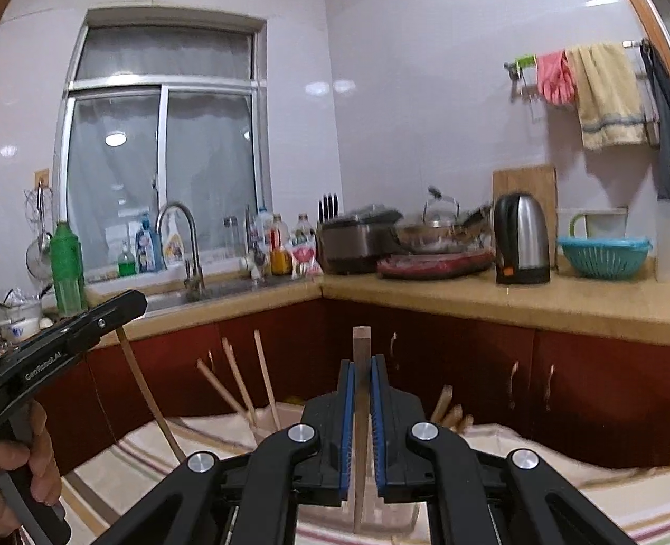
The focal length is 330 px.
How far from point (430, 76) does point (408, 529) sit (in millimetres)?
1556

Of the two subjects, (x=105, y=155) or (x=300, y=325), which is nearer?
(x=300, y=325)

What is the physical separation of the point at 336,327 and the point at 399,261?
0.300 metres

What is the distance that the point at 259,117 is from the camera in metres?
1.630

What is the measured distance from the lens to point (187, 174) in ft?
5.011

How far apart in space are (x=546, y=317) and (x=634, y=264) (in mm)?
382

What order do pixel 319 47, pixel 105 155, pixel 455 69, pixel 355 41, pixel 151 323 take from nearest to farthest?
1. pixel 151 323
2. pixel 455 69
3. pixel 105 155
4. pixel 355 41
5. pixel 319 47

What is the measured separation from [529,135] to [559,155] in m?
0.139

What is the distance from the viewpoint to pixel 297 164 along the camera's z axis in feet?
5.526

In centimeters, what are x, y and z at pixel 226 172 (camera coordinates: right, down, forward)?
(-60.1, -55.1, 165.5)

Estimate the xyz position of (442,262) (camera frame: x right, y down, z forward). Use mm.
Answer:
(300, -28, 877)

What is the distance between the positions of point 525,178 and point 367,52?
1.163 meters

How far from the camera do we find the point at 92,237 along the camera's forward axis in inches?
49.36

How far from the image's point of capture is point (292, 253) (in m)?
1.360

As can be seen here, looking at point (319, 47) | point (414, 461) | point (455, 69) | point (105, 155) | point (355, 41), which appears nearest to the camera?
point (414, 461)

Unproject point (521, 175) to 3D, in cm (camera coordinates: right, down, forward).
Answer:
(65.4, -35.3, 97.8)

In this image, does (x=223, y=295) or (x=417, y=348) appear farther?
(x=223, y=295)

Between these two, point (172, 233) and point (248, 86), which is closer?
point (172, 233)

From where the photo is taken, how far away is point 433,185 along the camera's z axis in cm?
133.3

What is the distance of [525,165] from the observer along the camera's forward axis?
3.207 ft

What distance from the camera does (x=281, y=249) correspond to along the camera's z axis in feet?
4.616

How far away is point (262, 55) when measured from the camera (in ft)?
5.112

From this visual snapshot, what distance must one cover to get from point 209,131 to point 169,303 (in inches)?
42.43
